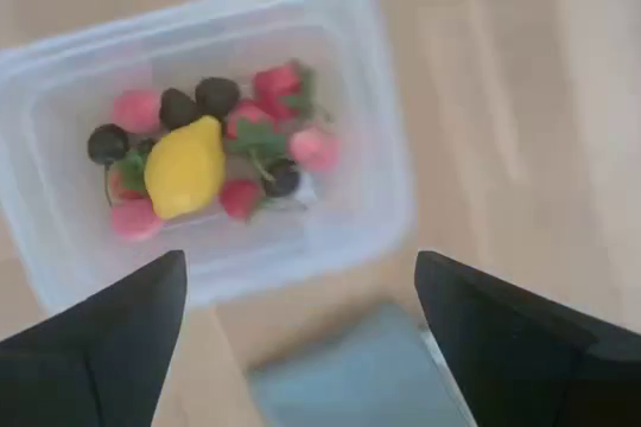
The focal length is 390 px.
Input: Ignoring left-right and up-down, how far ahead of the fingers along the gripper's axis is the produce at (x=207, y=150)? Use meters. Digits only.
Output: 0.107
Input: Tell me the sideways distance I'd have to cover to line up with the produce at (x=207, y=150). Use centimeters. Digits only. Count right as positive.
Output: -4.2
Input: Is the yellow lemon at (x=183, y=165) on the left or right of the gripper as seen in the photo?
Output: left
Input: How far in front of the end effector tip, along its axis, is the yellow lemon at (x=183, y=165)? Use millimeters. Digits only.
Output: 103
